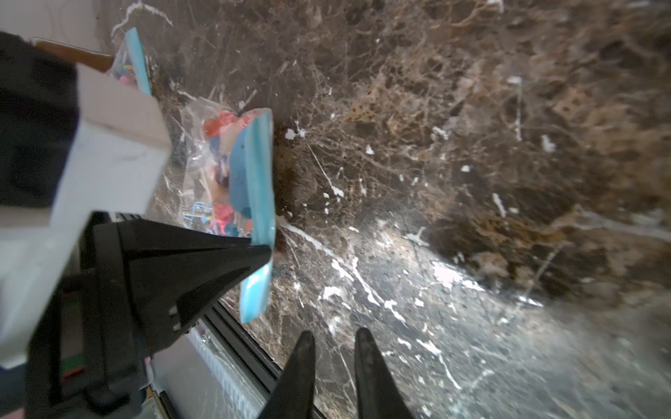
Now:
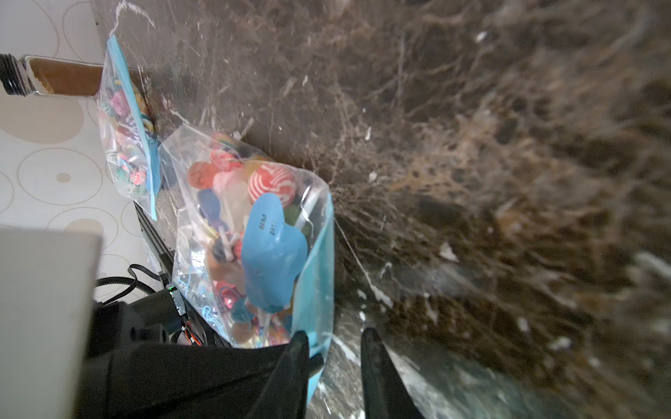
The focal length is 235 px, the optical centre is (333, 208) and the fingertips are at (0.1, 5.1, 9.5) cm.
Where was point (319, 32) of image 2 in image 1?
[304, 35]
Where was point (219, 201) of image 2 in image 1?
[221, 143]
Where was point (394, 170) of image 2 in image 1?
[343, 110]
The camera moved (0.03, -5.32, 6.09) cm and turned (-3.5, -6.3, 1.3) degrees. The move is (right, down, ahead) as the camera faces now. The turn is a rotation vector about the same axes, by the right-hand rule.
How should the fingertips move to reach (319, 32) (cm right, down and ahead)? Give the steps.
Same point in image 1: (304, 35)
Lens distortion: small, but non-square pixels can throw off triangulation
Depth by eye ≈ 8.5 cm
Right of the camera ≈ -0.5 cm
Down from the camera ≈ -5.9 cm
Offset = (right, down, depth) - fingertips = (-0.5, -5.9, 8.5) - (0.1, 5.1, 9.5) = (-0.6, -11.0, -1.0) cm
If I closed now, would that point be between the fingertips? no
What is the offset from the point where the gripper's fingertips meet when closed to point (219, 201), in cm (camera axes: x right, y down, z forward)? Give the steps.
Same point in image 1: (221, 143)
Lens distortion: small, but non-square pixels can throw off triangulation
Depth by eye ≈ 11.8 cm
Right of the camera = (x - centre x) · depth / focal length = (219 - 333) · 11.8 / 235 = -5.7 cm
Down from the camera = (y - centre y) · depth / focal length = (201 - 208) · 11.8 / 235 = -0.4 cm
Offset = (right, down, depth) - fingertips = (-5.7, -0.4, 11.8) - (0.1, 5.1, 9.5) = (-5.8, -5.5, 2.3) cm
If I closed now, would that point be between the fingertips? no
